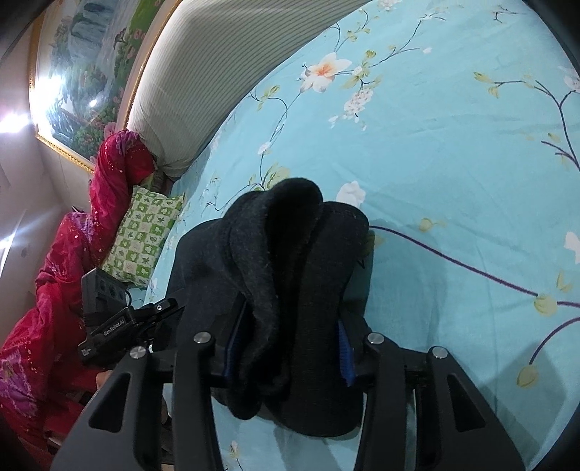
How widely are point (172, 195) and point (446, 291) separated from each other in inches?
36.07

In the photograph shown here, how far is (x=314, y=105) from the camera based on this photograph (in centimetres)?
28.0

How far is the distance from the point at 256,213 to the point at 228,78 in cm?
54.7

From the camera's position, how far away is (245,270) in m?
0.094

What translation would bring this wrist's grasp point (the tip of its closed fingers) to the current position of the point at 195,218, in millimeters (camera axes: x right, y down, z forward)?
(-211, -82, 348)

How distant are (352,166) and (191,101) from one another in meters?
0.579

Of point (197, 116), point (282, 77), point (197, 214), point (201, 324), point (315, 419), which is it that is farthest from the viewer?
point (197, 116)

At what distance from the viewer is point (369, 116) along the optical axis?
0.180m

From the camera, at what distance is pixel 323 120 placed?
24.7 centimetres

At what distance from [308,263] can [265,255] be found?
0.023m

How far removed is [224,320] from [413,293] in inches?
3.38

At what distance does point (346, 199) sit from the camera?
15.9 cm

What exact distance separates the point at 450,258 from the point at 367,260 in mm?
47

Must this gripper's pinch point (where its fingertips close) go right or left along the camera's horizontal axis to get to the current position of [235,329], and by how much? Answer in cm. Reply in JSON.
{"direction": "left", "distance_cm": 2.3}

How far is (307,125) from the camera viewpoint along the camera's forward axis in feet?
0.892

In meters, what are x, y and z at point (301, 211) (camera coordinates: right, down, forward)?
(0.006, -0.013, 0.106)

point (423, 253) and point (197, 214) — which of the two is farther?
point (197, 214)

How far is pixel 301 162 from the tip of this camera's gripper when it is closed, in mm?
163

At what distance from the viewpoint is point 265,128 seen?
37.4 cm

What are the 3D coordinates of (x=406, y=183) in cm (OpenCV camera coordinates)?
(7.1, -3.3, 11.8)

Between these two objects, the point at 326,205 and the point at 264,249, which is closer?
the point at 264,249

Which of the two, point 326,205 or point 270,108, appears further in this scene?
point 270,108

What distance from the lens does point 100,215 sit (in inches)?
22.45

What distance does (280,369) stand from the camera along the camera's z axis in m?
0.087

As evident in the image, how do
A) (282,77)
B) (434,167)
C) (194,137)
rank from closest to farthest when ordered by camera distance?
(434,167)
(282,77)
(194,137)

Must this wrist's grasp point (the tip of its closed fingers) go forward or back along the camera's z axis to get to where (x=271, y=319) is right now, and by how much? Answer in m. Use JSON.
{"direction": "back", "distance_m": 0.043}

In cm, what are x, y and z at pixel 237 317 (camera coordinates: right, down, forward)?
(-2.1, 3.4, 9.0)
